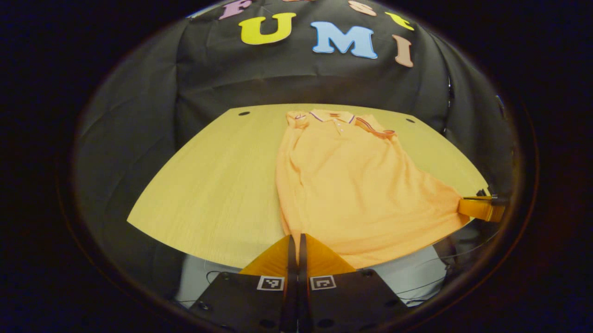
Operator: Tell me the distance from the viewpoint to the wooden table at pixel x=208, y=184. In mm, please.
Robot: 278 millimeters
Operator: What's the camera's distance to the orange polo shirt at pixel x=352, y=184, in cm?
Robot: 26.5 centimeters
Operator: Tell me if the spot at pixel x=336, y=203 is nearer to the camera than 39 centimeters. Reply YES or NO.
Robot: YES
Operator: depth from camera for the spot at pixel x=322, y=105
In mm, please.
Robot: 733 millimeters
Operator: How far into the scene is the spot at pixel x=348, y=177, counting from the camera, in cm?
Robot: 27.9 centimeters
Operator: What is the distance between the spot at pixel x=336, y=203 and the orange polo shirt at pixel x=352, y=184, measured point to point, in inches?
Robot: 2.3 inches
